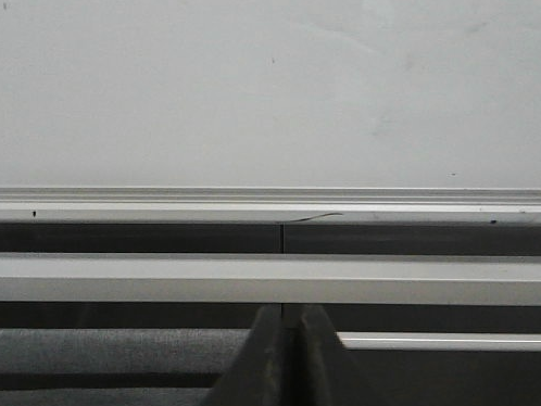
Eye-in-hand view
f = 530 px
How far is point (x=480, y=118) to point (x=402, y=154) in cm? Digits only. 3.6
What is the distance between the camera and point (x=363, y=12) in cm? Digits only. 20.5
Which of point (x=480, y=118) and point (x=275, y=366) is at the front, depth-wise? point (x=275, y=366)
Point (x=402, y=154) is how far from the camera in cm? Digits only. 24.1
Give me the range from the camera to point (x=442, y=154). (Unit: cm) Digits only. 24.0
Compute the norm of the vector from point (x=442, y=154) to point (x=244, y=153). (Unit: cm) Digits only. 9.0
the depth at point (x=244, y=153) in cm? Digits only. 24.4
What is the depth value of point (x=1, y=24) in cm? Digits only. 21.6
